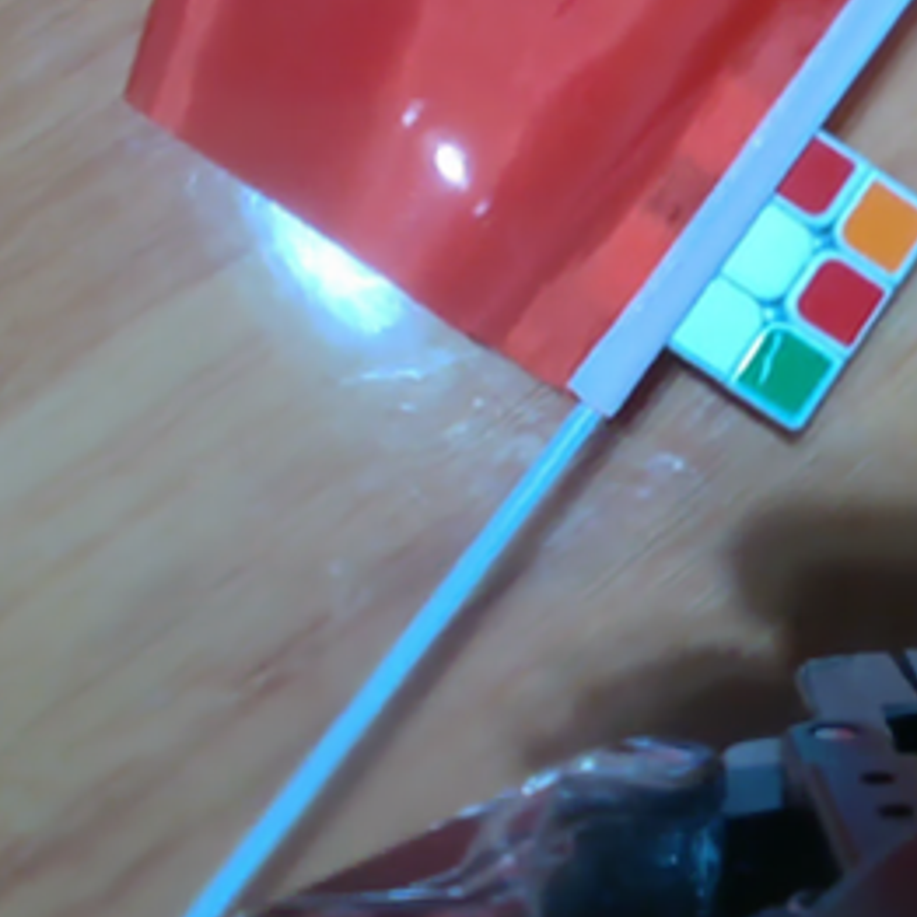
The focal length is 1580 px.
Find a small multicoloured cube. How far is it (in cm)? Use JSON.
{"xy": [782, 320], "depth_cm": 32.5}
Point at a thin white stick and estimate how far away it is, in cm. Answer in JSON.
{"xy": [292, 806], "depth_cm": 37.6}
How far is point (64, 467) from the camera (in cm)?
37.5
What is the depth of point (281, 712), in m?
0.38
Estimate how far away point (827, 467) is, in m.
0.38
